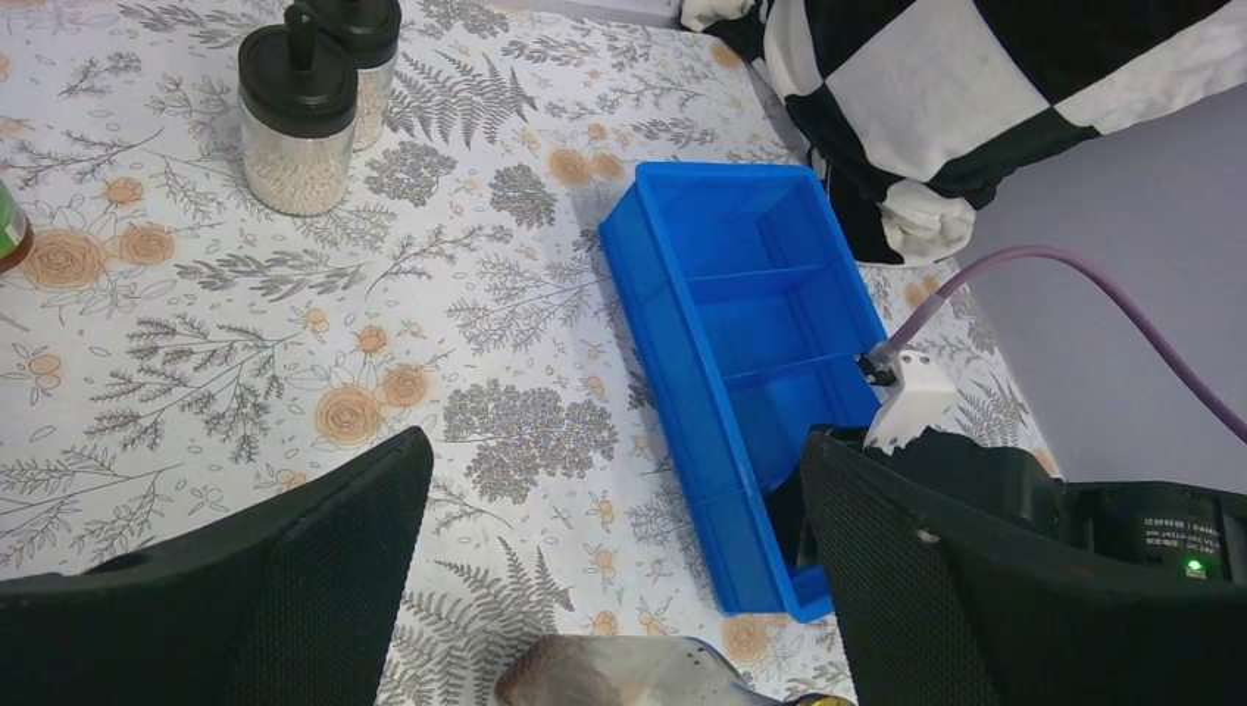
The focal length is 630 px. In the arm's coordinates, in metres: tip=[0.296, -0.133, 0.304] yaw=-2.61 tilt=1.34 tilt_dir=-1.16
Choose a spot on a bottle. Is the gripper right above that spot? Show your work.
Bottle: at (296, 72)
Going straight down, the gripper lands at: (411, 570)
Offset right in the picture ≈ -0.117 m
Offset up in the picture ≈ 0.247 m
Picture right, in the arm's axes = (cos(yaw), sin(yaw)) = (cos(-2.61), sin(-2.61)) = (-0.862, -0.507)
Picture up, in the arm's axes = (-sin(yaw), cos(yaw)) = (0.507, -0.862)
Move = offset right * picture right + offset up * picture up = -0.117 * (-0.862, -0.507) + 0.247 * (0.507, -0.862) = (0.226, -0.154) m
Target = tip + move = (0.296, -0.133) + (0.226, -0.154) = (0.522, -0.287) m
Length of the move = sqrt(0.226^2 + (-0.154)^2) = 0.273 m
Lined up (within 0.02 m)? 0.273 >= 0.02, so no
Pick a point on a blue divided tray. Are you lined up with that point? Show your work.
Blue divided tray: at (738, 280)
Going straight down, the gripper lands at: (411, 570)
Offset right in the picture ≈ 0.224 m
Offset up in the picture ≈ 0.239 m
Picture right, in the arm's axes = (cos(yaw), sin(yaw)) = (cos(-2.61), sin(-2.61)) = (-0.862, -0.507)
Picture up, in the arm's axes = (-sin(yaw), cos(yaw)) = (0.507, -0.862)
Move = offset right * picture right + offset up * picture up = 0.224 * (-0.862, -0.507) + 0.239 * (0.507, -0.862) = (-0.072, -0.320) m
Target = tip + move = (0.296, -0.133) + (-0.072, -0.320) = (0.224, -0.453) m
Length of the move = sqrt((-0.072)^2 + (-0.320)^2) = 0.328 m
Lined up (within 0.02 m)? 0.328 >= 0.02, so no
